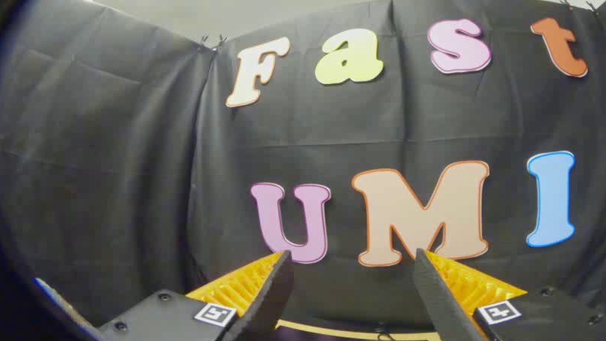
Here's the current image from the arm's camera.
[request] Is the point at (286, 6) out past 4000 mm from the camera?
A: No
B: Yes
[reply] A
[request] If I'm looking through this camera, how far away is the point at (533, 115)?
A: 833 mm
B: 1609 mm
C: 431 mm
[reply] C
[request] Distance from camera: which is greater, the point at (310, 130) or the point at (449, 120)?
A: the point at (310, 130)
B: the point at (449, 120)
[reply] A
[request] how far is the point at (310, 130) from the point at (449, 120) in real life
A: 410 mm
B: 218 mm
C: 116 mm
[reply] A
